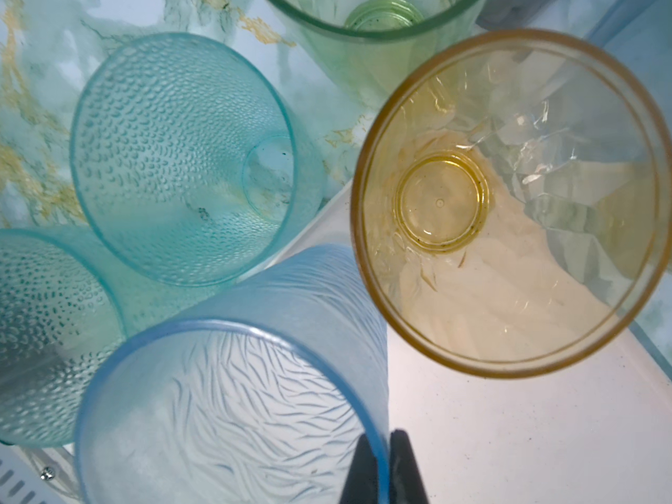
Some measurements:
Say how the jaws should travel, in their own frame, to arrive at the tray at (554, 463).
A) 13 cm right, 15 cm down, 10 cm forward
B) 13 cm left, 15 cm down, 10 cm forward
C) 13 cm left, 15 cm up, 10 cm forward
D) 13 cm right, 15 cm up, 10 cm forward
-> A
